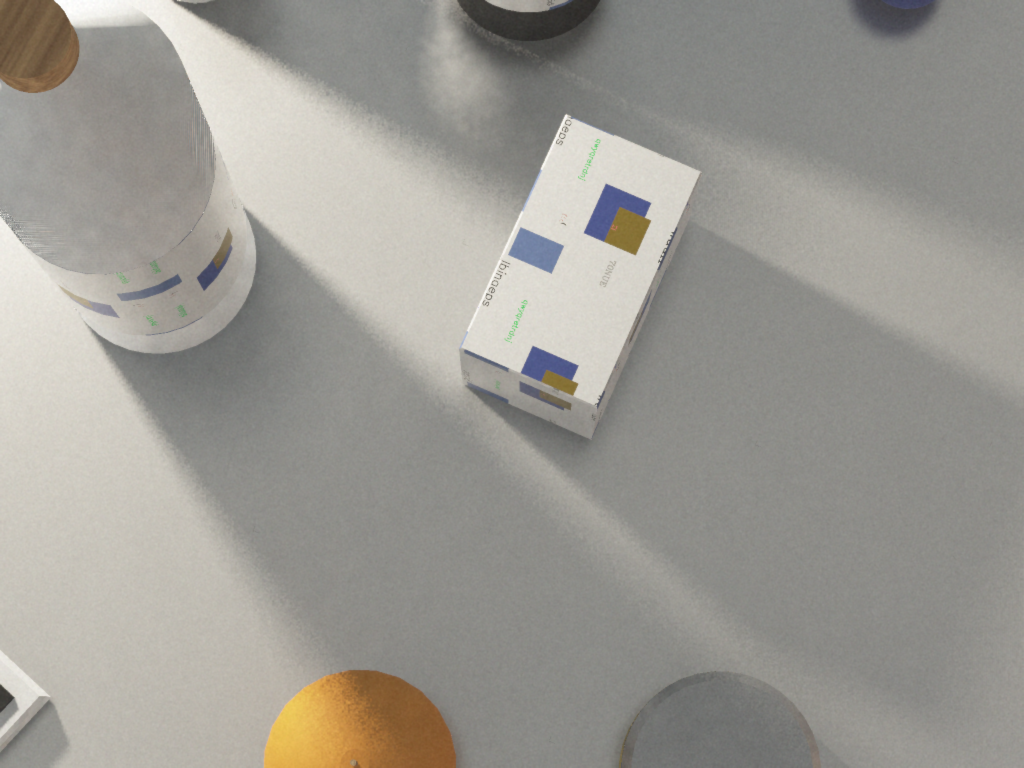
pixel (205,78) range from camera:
112.7 centimetres
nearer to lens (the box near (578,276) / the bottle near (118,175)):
the bottle
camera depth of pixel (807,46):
113.0 centimetres
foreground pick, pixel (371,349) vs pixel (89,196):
pixel (89,196)
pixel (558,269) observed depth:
102.8 centimetres
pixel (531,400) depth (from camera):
106.5 centimetres
